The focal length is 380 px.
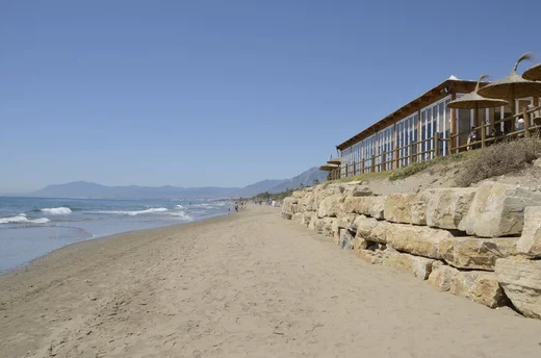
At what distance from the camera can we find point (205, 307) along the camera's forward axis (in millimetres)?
5484

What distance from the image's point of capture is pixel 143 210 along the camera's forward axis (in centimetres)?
5228

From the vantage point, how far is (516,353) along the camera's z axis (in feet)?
11.3

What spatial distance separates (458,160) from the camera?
1162cm

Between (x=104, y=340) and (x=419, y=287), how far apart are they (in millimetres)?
4485

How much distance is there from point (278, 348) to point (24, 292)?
19.2ft

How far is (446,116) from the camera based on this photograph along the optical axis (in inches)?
640

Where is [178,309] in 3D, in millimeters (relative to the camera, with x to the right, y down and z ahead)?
(-1337, 1905, 5483)

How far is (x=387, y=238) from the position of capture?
24.6ft

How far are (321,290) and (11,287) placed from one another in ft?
21.2

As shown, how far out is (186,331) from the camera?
4.63m

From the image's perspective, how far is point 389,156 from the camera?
22.3 meters

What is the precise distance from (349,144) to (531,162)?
79.6 ft

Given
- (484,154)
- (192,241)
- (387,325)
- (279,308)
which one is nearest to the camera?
(387,325)

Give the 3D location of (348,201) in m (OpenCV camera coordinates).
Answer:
(2.18, 0.63, 10.46)

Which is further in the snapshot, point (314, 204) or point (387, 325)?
point (314, 204)

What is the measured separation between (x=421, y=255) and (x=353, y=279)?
1.25 meters

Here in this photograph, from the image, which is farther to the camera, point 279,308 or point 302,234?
point 302,234

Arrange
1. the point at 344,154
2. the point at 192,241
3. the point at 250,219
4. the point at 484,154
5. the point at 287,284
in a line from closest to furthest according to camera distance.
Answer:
the point at 287,284, the point at 484,154, the point at 192,241, the point at 250,219, the point at 344,154

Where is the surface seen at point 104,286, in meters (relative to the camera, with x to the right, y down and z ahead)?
(-3.16, 2.06, 7.26)

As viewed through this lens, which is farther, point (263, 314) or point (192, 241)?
point (192, 241)

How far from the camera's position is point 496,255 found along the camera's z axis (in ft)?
15.3

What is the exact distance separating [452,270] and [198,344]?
370 cm
